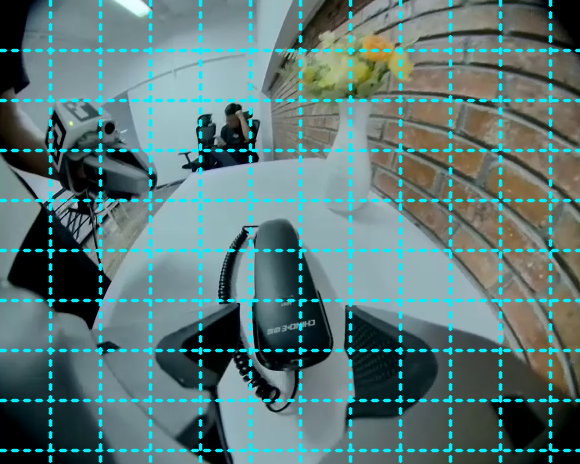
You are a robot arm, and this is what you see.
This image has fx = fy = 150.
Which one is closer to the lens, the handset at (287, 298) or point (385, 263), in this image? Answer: The handset at (287, 298).
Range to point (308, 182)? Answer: 414 mm.
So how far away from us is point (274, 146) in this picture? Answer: 2215 mm.
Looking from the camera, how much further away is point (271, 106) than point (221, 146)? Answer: 424 mm.
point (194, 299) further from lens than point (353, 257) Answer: No.
